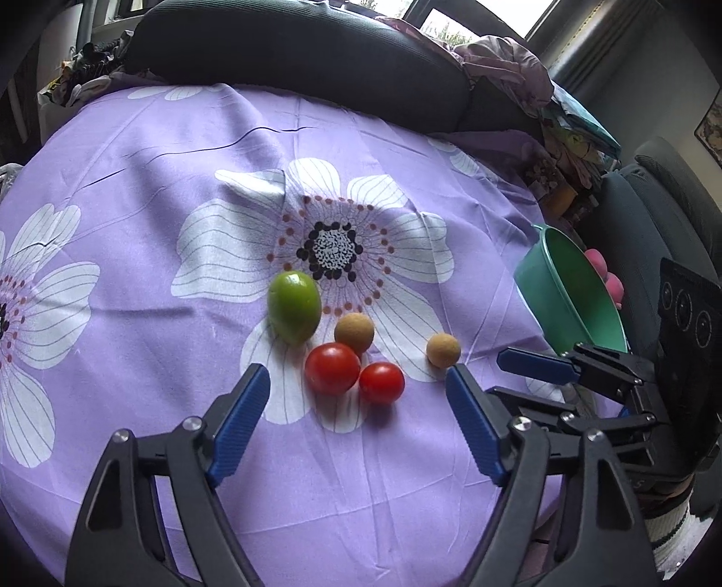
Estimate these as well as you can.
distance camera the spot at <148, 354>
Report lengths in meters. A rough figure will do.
The camera is separated from the spot at <148, 354> by 0.11 m.

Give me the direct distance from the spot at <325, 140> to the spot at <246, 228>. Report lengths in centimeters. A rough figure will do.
The spot at <325, 140> and the spot at <246, 228> sit about 20 cm from each other.

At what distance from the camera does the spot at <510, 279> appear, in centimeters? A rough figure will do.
In camera coordinates, the spot at <510, 279> has a depth of 25 cm.

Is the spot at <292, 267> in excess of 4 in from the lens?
Yes.

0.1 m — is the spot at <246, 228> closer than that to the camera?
No.

